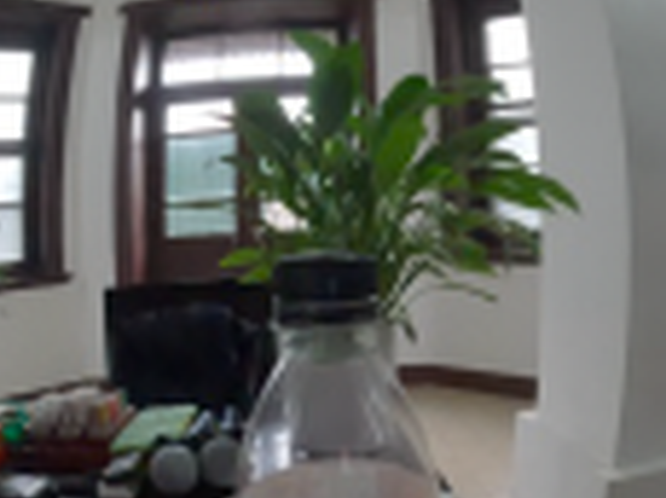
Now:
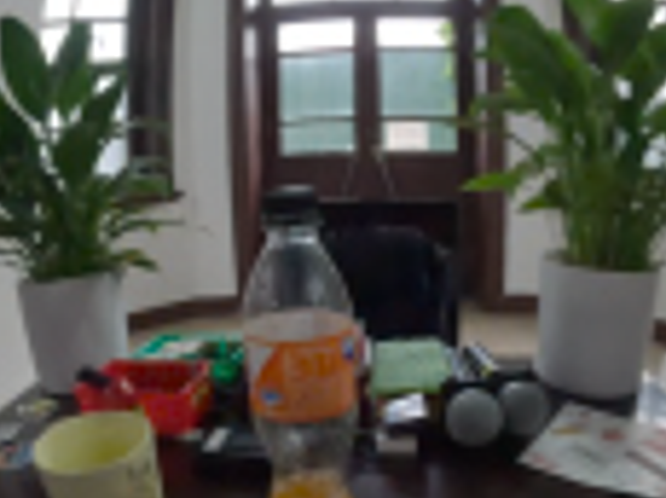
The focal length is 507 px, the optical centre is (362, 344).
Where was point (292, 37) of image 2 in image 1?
[179, 118]
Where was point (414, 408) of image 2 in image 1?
[129, 462]
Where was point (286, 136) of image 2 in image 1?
[170, 217]
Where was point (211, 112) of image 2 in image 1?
[99, 195]
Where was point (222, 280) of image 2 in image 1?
hidden
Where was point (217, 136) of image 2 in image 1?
[103, 218]
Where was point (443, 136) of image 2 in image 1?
hidden
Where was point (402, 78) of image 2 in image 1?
hidden
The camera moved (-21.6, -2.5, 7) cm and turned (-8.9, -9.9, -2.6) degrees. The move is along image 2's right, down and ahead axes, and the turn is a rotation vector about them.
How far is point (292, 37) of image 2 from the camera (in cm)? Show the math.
In image 1: (179, 118)
Lens distortion: too large to triangulate
Depth ≈ 324.1 cm
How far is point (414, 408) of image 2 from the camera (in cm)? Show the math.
In image 1: (129, 462)
Lens distortion: too large to triangulate
Depth ≈ 48.6 cm
